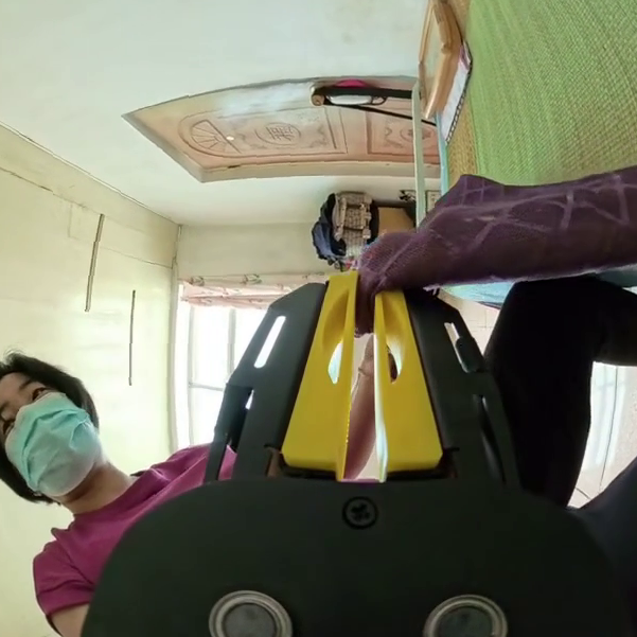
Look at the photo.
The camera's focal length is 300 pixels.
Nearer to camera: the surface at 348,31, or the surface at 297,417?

the surface at 297,417

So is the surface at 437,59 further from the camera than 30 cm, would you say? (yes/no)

yes

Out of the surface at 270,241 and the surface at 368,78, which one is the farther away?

the surface at 270,241

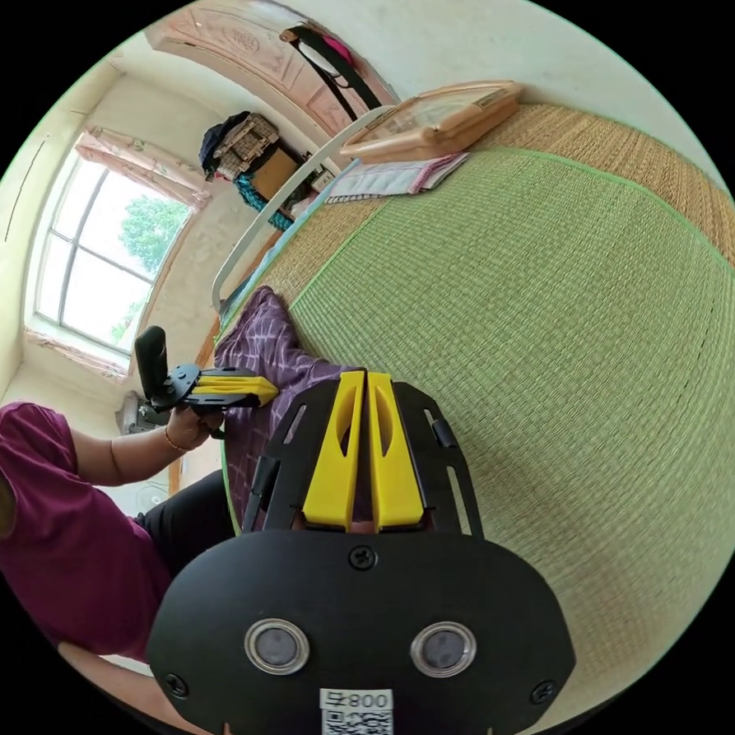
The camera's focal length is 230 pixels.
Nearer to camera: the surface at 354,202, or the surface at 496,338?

the surface at 496,338

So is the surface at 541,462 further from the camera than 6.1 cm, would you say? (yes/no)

yes

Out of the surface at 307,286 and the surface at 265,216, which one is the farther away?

the surface at 265,216

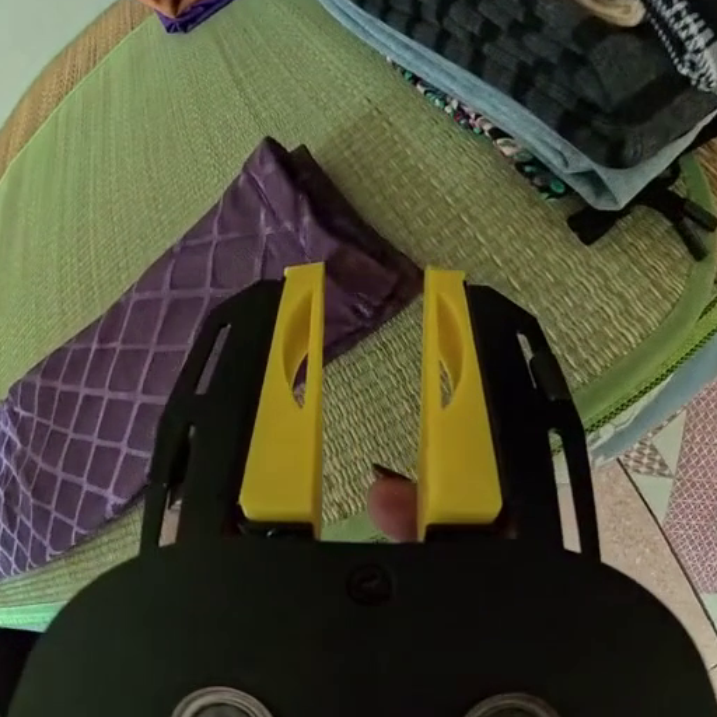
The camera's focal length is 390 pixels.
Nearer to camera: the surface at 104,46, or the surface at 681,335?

the surface at 681,335

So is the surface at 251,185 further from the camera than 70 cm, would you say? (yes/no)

no

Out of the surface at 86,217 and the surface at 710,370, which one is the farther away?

the surface at 86,217

